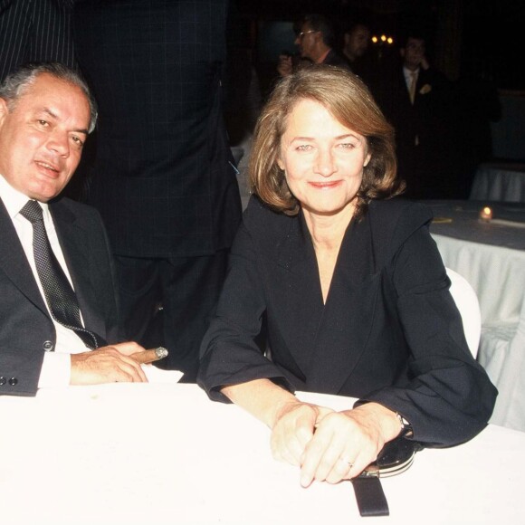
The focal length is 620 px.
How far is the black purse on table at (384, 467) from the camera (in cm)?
96.5
